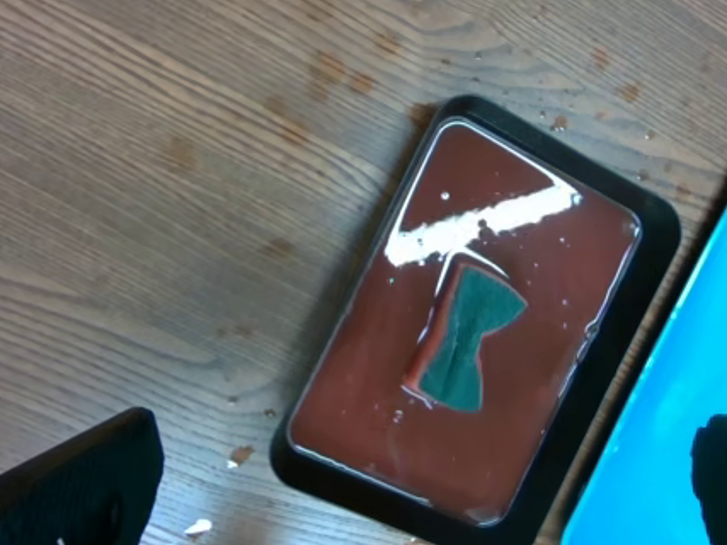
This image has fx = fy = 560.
Q1. How far across, left or right, is the sponge from the jaws?
A1. right: 3.5 centimetres

